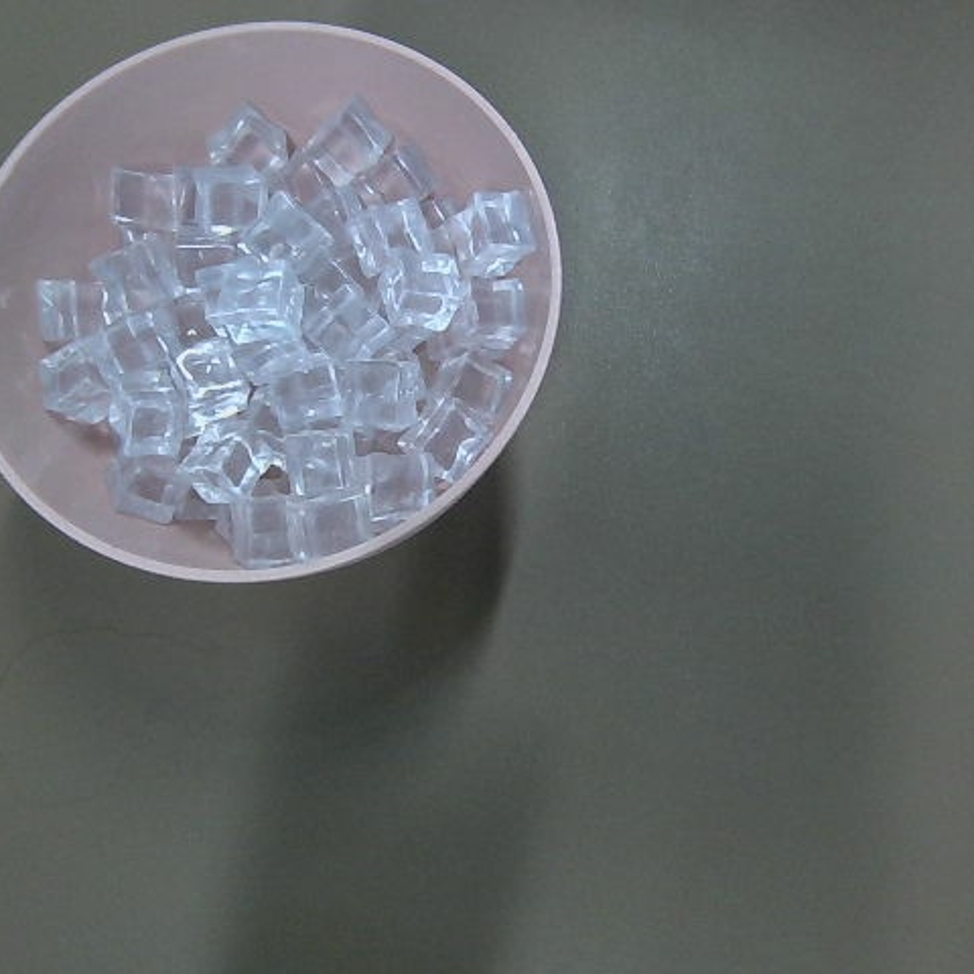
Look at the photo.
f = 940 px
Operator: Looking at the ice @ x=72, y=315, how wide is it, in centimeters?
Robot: 2.2 cm
